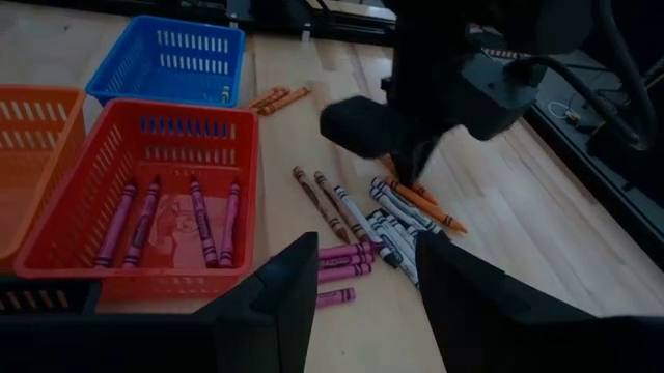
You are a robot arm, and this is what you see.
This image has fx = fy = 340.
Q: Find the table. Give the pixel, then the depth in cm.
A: (540,197), 37.7 cm
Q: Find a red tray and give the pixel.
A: (62,244)
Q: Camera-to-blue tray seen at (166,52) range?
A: Close to 37.5 cm.
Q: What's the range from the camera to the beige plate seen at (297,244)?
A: I can't find the beige plate in this picture.
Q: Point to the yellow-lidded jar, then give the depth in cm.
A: There isn't a yellow-lidded jar in this view.
